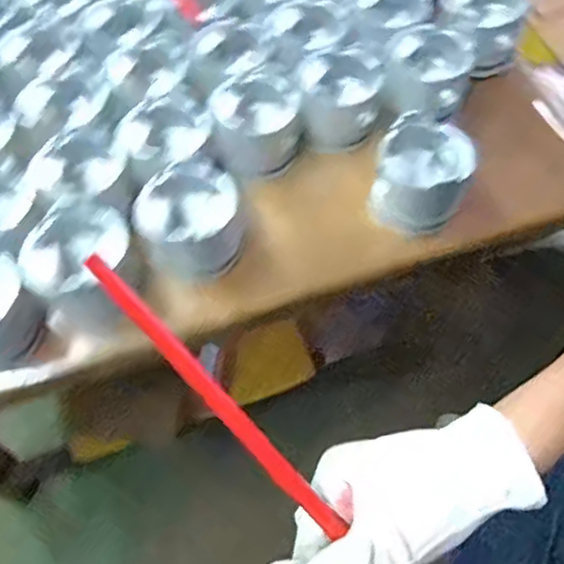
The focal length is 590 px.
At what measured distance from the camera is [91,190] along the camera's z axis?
23.54 inches

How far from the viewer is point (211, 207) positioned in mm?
553

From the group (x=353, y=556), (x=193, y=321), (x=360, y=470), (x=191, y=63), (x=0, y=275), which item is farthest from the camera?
(x=191, y=63)

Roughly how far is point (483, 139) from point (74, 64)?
0.471 metres

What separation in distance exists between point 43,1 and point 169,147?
295 millimetres

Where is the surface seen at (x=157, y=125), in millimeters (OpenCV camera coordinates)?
(-131, -165, 622)

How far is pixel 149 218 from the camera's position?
58.2 centimetres

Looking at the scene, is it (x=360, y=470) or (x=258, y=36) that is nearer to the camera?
(x=360, y=470)

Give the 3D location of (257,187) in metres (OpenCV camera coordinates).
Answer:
(-0.027, -0.103, 0.644)

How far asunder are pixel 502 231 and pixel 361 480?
45.2cm

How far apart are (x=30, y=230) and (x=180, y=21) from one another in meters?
0.311

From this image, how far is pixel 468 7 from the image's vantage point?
73.6 cm

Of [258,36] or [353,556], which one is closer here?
[353,556]

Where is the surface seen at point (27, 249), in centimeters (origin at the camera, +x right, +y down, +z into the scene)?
(-23.4, -3.0, 53.7)

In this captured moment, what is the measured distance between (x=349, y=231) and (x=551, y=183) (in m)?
0.235

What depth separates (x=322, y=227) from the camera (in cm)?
66.6

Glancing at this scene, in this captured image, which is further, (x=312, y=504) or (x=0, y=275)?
(x=0, y=275)

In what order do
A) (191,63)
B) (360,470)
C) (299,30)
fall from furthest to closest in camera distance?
1. (299,30)
2. (191,63)
3. (360,470)

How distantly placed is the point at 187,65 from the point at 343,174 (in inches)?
8.33

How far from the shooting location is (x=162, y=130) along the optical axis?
0.623 m

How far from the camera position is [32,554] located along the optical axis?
162.0cm

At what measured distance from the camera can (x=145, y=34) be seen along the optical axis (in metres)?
0.682

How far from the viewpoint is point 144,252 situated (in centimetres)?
57.3
